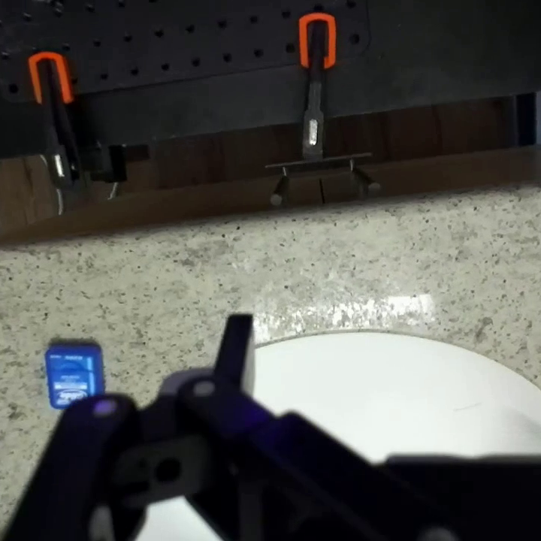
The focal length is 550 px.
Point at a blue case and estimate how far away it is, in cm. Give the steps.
Pixel: (74, 359)
Edge pixels: (46, 377), (102, 373)
Apparent size = √((102 - 46)² + (377 - 373)²) = 56 px
Actual size ≈ 4.2 cm
Distance = focal length × actual size / apparent size = 550 × 4.2 / 56 = 41.2 cm
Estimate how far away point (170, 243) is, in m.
0.42
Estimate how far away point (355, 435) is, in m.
0.48
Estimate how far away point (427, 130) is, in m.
1.29
